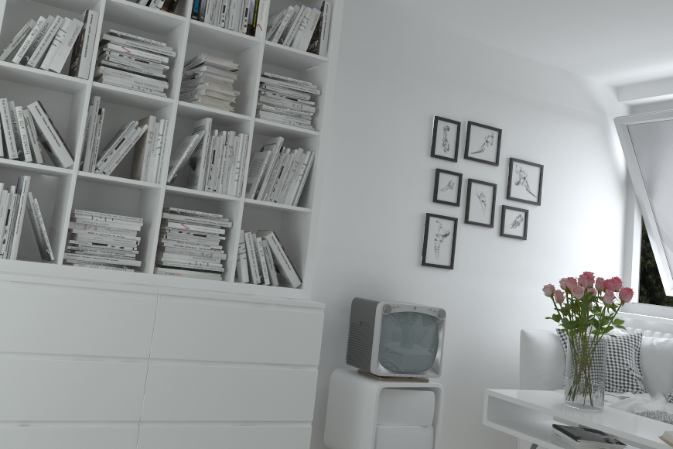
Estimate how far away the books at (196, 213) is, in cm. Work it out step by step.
Opposite edges: (163, 209), (223, 217)
Actual span ~ 27.5 cm
Span in pixels = sqrt((223 - 163)**2 + (217 - 209)**2) = 61 px
Focal length ~ 690 px
Distance = focal length * actual span / span in pixels = 690 * 27.5 / 61 = 311.1 cm
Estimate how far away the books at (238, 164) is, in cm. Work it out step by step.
Opposite edges: (242, 133), (234, 196)
Actual span ~ 29.7 cm
Span in pixels = sqrt((242 - 234)**2 + (196 - 133)**2) = 64 px
Distance = focal length * actual span / span in pixels = 690 * 29.7 / 64 = 320.2 cm
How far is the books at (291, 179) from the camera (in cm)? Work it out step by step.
Opposite edges: (300, 148), (283, 203)
Actual span ~ 28.7 cm
Span in pixels = sqrt((300 - 283)**2 + (203 - 148)**2) = 58 px
Distance = focal length * actual span / span in pixels = 690 * 28.7 / 58 = 341.4 cm
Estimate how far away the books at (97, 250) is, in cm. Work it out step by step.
Opposite edges: (65, 247), (137, 254)
Actual span ~ 31.0 cm
Span in pixels = sqrt((137 - 65)**2 + (254 - 247)**2) = 72 px
Distance = focal length * actual span / span in pixels = 690 * 31.0 / 72 = 297.1 cm
